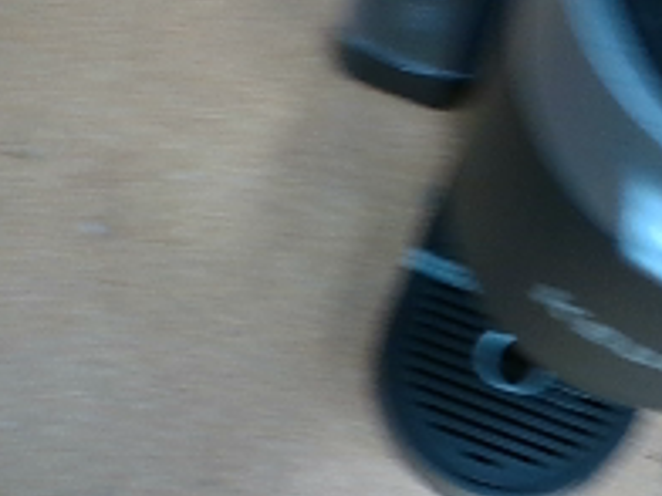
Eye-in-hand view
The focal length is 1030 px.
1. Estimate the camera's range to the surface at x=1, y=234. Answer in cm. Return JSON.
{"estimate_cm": 47.0}
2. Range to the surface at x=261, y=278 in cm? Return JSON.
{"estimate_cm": 47.0}
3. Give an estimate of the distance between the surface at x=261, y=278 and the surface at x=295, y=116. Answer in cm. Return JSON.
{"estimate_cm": 8.5}
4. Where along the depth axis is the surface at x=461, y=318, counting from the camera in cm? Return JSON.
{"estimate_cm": 44.0}
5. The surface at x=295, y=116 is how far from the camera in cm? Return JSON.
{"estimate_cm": 50.1}
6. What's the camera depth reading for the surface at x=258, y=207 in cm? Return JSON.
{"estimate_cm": 48.2}
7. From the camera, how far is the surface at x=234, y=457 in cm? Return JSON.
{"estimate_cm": 44.0}
